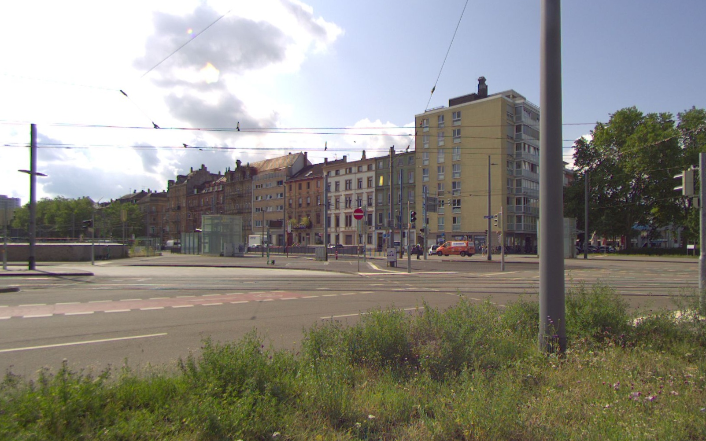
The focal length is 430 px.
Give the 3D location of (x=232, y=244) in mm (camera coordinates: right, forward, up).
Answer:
(-12668, 45763, -2449)

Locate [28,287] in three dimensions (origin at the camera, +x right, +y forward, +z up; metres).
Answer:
(-10.10, 13.63, -2.01)

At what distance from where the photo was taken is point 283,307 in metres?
9.73

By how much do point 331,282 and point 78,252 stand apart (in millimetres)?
28546

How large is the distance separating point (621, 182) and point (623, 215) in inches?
290

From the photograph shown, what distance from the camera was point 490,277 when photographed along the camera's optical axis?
1816 centimetres

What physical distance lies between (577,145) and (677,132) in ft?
49.3

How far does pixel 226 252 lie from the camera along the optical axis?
44.9 m

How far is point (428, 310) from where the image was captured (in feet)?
32.0

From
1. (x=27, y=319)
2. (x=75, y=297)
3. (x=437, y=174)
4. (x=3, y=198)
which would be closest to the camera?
(x=27, y=319)

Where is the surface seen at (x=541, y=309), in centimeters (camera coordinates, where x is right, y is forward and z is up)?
(226, 511, -103)

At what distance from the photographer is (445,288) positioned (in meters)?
13.7

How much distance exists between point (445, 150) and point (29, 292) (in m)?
64.3

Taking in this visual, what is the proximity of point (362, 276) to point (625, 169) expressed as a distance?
175ft

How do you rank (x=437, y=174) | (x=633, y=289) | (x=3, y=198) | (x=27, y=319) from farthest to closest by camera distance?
1. (x=437, y=174)
2. (x=3, y=198)
3. (x=633, y=289)
4. (x=27, y=319)

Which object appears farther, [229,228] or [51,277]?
[229,228]

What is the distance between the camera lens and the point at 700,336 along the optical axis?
6.07 m

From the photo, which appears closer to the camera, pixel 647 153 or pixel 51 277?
pixel 51 277

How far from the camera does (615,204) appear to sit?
63853 millimetres

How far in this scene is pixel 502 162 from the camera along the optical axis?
65088 mm

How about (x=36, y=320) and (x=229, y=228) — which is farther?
(x=229, y=228)

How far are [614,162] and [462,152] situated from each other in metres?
21.5

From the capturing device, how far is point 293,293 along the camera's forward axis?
12442mm
